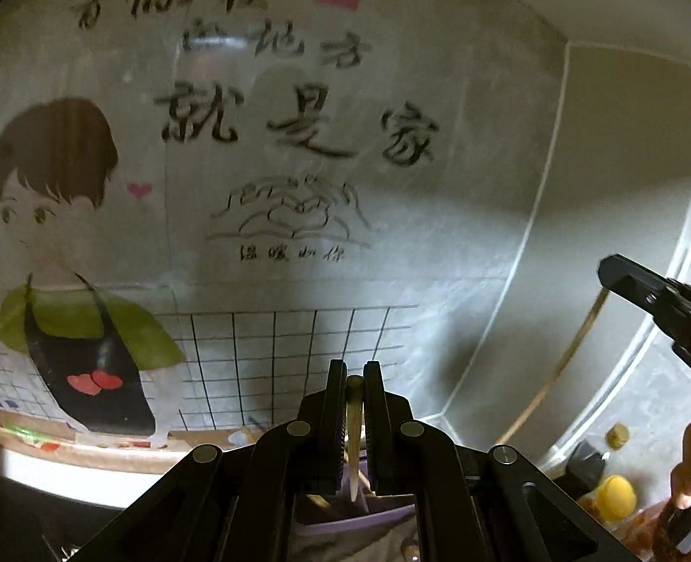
Question: Need to know if the spot at (482,403) is further from the camera than the spot at (499,92).
Options: Yes | No
Answer: Yes

Question: Tell me the distance from the viewpoint to the spot at (201,129).
Options: 0.183 m | 0.127 m
Answer: 0.183 m

Question: I'd like to know which is nearer the camera: the spot at (479,258) or the spot at (177,238).
Options: the spot at (479,258) | the spot at (177,238)
Answer: the spot at (177,238)

Question: Which one is more distant from the lens: the spot at (127,403) or the spot at (137,135)?
Options: the spot at (127,403) | the spot at (137,135)
Answer: the spot at (127,403)

Question: I'm wondering how far the spot at (177,238) is from the spot at (137,135).
Options: 0.091 m | 0.051 m
Answer: 0.091 m

Question: If I drew a straight line from the spot at (479,258) to the spot at (499,92), how long would it be?
Options: 0.753 m | 0.381 m | 0.193 m
Answer: 0.193 m

